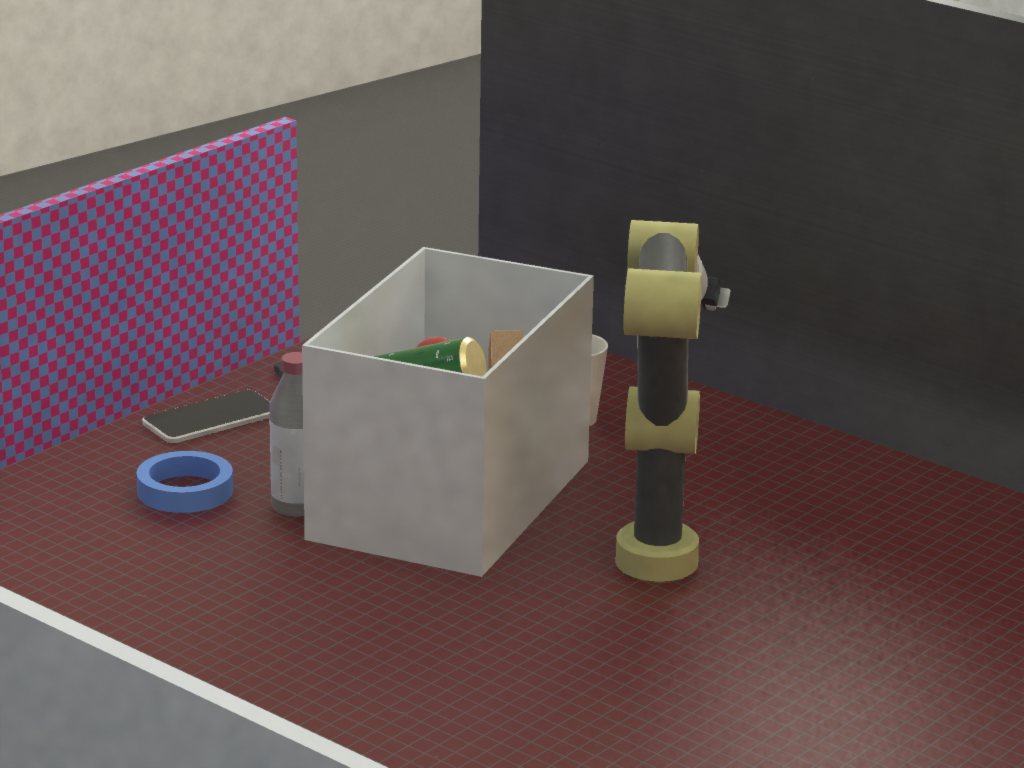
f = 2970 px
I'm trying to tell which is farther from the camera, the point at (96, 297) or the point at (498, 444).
The point at (96, 297)
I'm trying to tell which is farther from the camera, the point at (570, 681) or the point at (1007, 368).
The point at (1007, 368)
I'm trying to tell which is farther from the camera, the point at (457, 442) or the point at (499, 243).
The point at (499, 243)
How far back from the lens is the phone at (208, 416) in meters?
3.35 m
